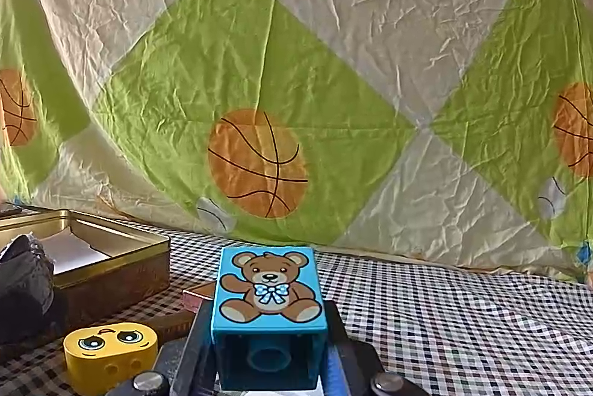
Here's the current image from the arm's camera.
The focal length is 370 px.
1. I need the width of the blue teddy-bear block at (268, 323).
[A] 5.6 centimetres
[B] 3.1 centimetres
[C] 1.7 centimetres
[D] 0.9 centimetres
B
2. I'd like the real length of the blue teddy-bear block at (268, 323), please.
[A] 7.3 centimetres
[B] 1.9 centimetres
[C] 3.0 centimetres
[D] 4.6 centimetres
D
3. depth from camera for the blue teddy-bear block at (268, 323)
[A] 9.4 centimetres
[B] 15.1 centimetres
A
